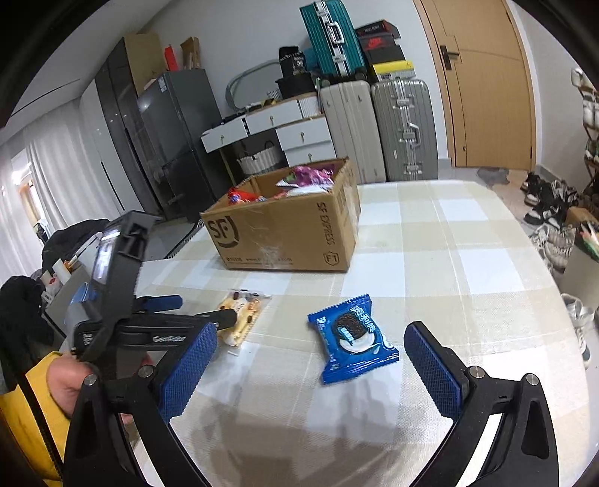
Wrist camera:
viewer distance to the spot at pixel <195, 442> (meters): 0.17
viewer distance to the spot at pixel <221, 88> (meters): 1.92
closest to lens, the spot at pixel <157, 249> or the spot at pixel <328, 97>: spot at pixel <328, 97>
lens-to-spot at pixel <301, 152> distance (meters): 1.69
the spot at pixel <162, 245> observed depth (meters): 2.36
